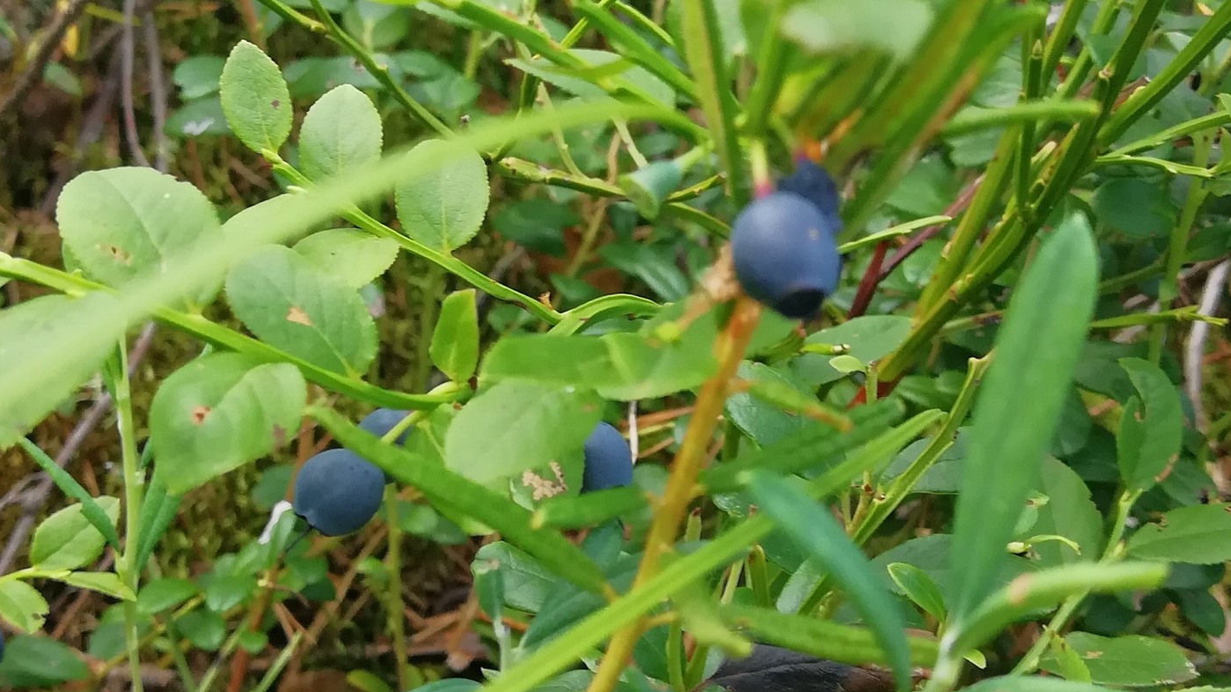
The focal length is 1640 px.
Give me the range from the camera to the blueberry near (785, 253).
~103 mm
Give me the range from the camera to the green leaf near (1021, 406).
~117 mm
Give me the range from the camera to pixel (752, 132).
~110 mm
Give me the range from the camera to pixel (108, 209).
~142 mm
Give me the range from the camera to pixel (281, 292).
~139 mm
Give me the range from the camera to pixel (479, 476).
~124 mm
